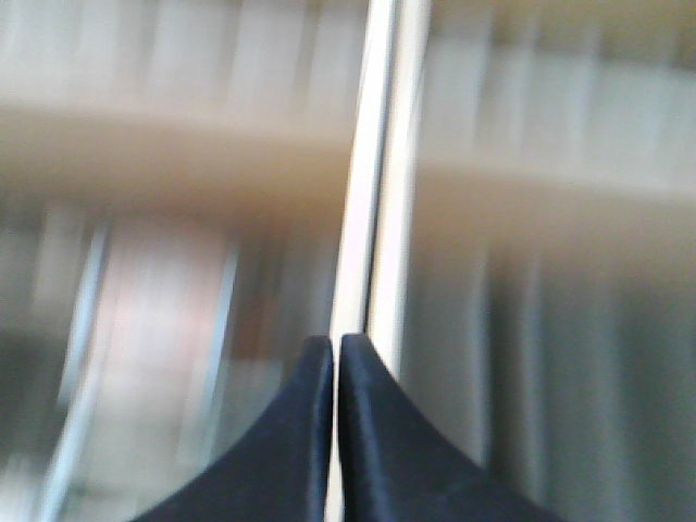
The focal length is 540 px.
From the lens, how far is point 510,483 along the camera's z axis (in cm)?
57.6

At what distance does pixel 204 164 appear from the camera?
22.06 inches

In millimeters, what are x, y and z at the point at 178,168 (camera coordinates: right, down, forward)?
(-164, -72, 568)

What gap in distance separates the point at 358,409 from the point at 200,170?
0.51 meters

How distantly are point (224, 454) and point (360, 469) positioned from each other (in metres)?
0.02

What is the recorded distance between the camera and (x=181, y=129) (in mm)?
516

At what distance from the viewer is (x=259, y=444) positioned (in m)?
0.08

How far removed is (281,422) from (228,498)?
0.060 feet

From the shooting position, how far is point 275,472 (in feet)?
0.23

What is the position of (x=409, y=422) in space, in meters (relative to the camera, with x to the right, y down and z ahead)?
(0.012, 0.028, 0.081)

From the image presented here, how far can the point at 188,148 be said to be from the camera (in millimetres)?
539

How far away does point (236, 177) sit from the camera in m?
0.58

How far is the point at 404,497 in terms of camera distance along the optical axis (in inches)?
2.48

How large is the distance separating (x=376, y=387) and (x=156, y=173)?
20.92 inches

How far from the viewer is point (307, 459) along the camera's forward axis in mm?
73

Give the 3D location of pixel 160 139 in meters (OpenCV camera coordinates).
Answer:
(-0.171, -0.095, 0.530)
